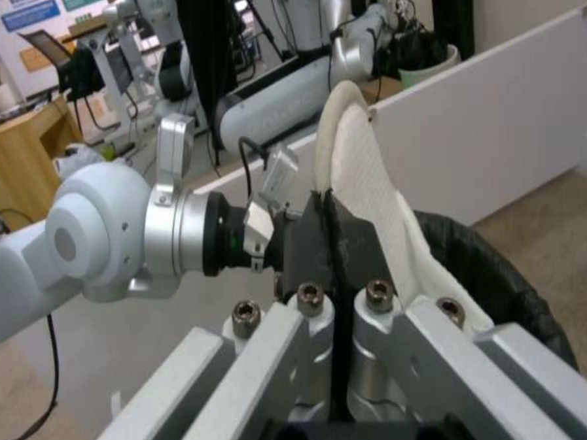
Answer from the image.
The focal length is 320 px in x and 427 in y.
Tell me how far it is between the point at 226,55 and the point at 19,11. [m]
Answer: Around 4.54 meters, point to point.
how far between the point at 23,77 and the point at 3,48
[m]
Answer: approx 0.33 meters
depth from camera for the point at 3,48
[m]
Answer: Roughly 4.43 meters from the viewpoint.
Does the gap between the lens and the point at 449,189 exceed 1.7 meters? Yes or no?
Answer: no
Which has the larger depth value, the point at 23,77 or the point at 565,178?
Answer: The point at 23,77.
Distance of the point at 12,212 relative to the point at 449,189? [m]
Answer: Roughly 2.16 meters in a straight line.
